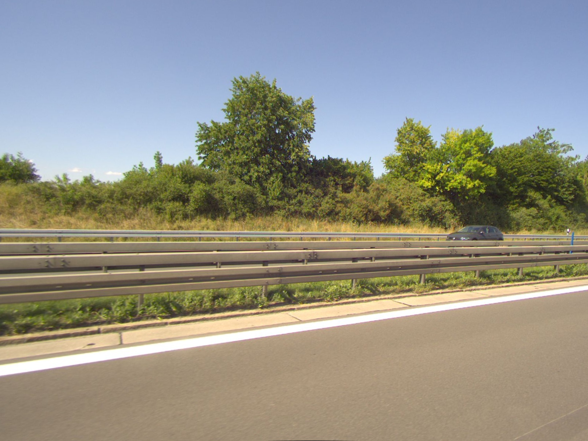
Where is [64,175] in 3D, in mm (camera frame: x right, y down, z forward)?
(-12915, -2459, 21220)

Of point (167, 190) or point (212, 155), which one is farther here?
point (212, 155)

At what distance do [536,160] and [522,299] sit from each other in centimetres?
4616

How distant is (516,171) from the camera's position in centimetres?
4181

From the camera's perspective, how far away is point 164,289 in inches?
241

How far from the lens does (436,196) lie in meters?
35.8

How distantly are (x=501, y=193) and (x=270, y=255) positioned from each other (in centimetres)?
4331

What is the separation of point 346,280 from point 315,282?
2.57ft

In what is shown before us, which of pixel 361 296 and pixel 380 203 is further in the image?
pixel 380 203

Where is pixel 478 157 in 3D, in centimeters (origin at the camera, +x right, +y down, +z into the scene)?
(1912, -622, 3651)

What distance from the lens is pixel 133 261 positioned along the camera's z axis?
5.42 meters

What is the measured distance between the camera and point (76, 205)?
70.4ft

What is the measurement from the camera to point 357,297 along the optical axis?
7029 millimetres

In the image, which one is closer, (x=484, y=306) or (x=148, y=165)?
(x=484, y=306)

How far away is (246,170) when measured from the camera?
2777 centimetres

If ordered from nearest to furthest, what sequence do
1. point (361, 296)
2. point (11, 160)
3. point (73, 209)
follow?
point (361, 296)
point (73, 209)
point (11, 160)

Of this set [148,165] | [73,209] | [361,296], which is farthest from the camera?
[148,165]

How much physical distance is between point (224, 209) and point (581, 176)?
57811mm

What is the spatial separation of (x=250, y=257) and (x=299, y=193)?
23.1 meters

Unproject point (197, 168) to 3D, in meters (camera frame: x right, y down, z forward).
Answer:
(-6.52, -3.40, 25.03)

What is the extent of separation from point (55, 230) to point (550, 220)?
5001 cm

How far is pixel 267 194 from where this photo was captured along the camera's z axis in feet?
91.4

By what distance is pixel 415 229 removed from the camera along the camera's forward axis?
86.4 ft
